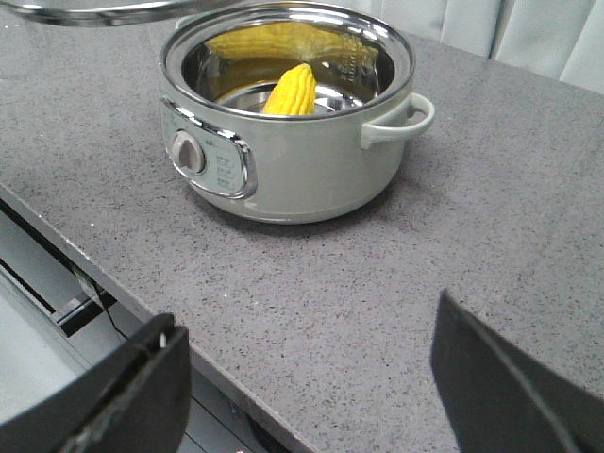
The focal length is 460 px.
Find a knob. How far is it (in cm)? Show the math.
Location: (187, 155)
Endpoints: (174, 140), (202, 168)
Size in the image = √((202 − 174)² + (168 − 140)²) = 40 px
Real size ≈ 3.4 cm
Distance from the camera = focal length × real size ÷ size in the image = 460 × 3.4 ÷ 40 = 39.1 cm
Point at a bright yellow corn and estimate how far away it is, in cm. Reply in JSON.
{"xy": [293, 96], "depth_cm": 47.4}
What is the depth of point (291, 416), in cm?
32.9
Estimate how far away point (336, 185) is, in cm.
41.2
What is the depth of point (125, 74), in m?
0.679
